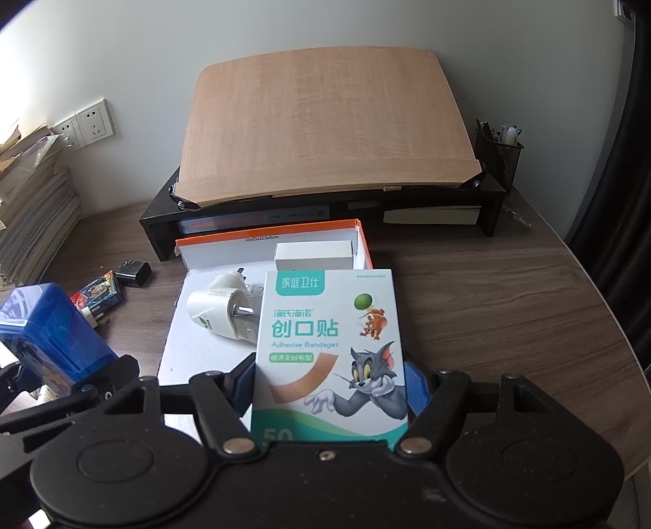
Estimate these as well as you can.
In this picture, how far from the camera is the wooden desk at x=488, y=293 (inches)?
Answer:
13 inches
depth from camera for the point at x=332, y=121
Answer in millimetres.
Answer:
352 millimetres
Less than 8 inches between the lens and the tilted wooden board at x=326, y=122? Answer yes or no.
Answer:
no
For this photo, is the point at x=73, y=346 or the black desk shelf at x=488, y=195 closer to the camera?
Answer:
the point at x=73, y=346
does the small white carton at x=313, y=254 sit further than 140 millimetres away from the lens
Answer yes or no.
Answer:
yes
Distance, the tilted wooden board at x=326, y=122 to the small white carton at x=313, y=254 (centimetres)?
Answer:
19 centimetres
